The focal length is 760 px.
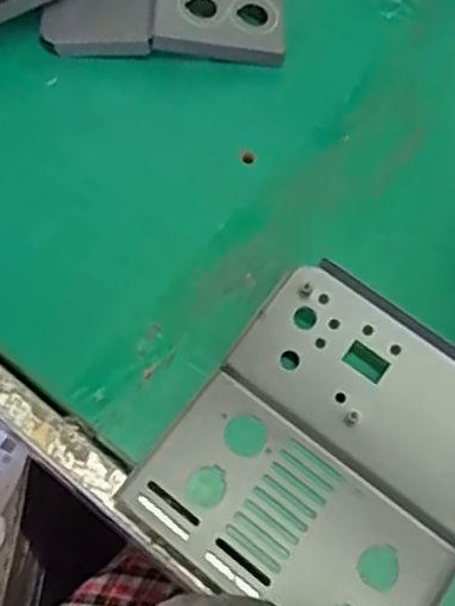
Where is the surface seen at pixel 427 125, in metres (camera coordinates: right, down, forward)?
(0.136, -0.121, 0.516)

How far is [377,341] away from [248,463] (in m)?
0.097

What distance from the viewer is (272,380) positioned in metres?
0.427

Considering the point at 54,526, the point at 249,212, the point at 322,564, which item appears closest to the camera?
the point at 322,564

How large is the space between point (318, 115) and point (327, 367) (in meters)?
0.183

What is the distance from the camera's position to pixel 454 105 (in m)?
0.522

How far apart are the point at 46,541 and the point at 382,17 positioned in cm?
57.3

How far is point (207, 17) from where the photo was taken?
51.7 centimetres

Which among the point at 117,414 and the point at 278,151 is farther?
the point at 278,151

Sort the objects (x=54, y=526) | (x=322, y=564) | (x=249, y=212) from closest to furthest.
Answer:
(x=322, y=564) → (x=249, y=212) → (x=54, y=526)

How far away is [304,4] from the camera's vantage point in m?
0.534

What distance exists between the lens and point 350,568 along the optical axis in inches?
15.68

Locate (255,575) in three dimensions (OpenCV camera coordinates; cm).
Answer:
(1.4, 13.6, 39.5)

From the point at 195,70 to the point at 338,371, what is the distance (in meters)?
0.232

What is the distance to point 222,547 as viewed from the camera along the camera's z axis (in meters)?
0.399

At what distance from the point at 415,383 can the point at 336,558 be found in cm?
10.0

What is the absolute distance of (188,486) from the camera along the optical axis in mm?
408

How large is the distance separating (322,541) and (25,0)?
0.386 metres

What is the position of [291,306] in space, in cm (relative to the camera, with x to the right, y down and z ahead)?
(3.6, 0.2, 43.2)

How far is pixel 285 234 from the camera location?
1.564ft

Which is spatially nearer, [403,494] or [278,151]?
[403,494]

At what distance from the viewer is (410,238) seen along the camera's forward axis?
489 millimetres
